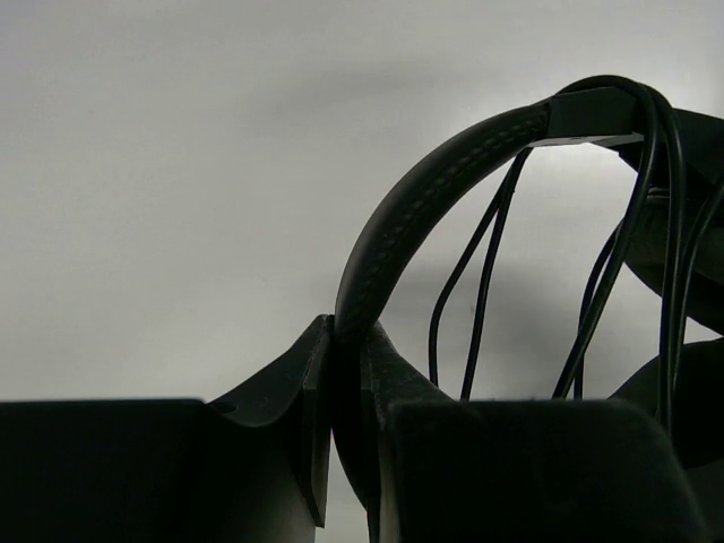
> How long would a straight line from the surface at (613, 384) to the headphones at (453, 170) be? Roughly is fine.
25 cm.
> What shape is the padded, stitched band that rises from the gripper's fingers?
a curved arch
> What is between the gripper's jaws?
a headphone headband
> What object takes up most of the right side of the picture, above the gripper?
a pair of headphones
